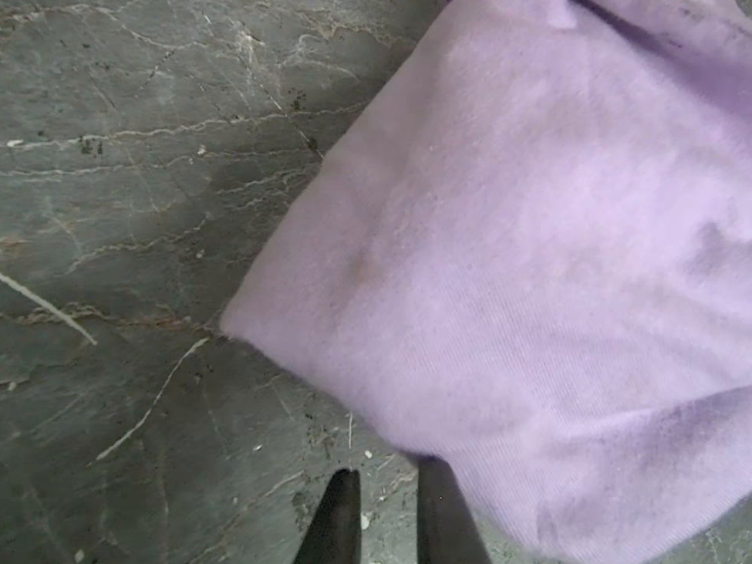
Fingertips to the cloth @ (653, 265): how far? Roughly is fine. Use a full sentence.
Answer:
The separation between the fingertips and the cloth @ (653, 265) measures 7 cm.
